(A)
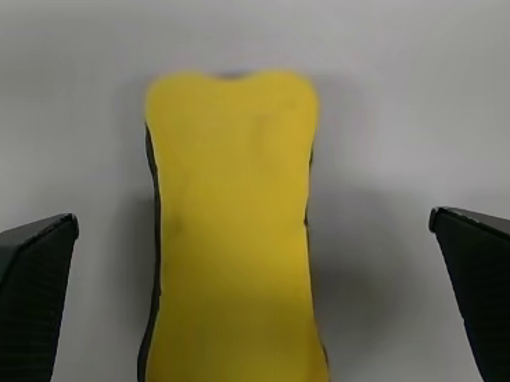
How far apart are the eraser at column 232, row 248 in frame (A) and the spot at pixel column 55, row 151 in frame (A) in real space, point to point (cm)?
5.3
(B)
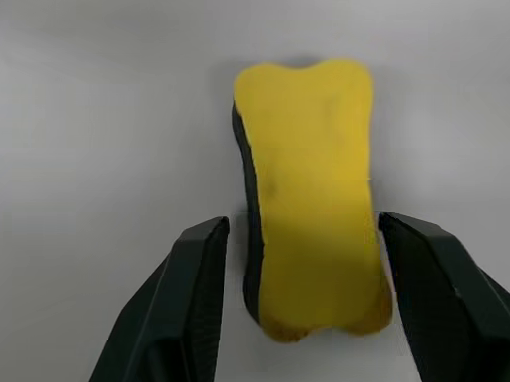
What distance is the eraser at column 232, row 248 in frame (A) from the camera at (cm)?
10.5
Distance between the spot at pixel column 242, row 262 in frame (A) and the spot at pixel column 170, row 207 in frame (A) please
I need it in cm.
1.8
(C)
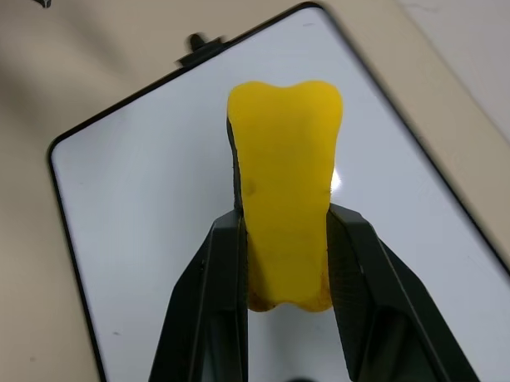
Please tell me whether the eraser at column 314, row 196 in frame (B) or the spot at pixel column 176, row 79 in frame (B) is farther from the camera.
spot at pixel column 176, row 79 in frame (B)
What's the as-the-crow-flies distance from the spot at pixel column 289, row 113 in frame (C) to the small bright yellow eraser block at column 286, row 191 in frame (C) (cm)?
2.2
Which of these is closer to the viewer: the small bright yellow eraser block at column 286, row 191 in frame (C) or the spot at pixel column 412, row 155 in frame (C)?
small bright yellow eraser block at column 286, row 191 in frame (C)
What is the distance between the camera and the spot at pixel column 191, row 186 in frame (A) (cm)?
10.8
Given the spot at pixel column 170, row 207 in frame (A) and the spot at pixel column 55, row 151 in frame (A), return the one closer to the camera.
spot at pixel column 170, row 207 in frame (A)
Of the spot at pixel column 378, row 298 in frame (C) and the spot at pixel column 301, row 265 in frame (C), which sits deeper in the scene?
spot at pixel column 301, row 265 in frame (C)
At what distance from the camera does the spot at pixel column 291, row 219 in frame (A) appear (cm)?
10.8
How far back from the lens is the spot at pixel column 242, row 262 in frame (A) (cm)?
10.5
